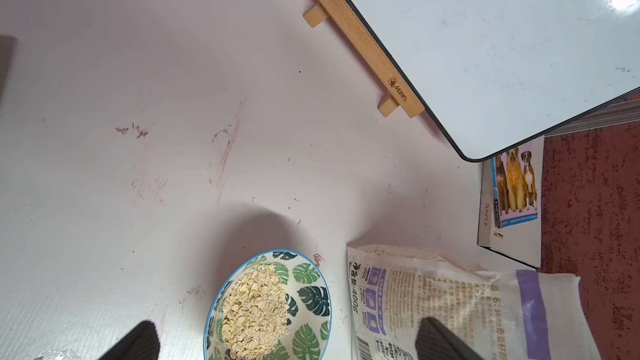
Figure out the distance from the fingertips to the wooden stand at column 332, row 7. (Unit: mm) Answer in JSON. Answer: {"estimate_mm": 315}
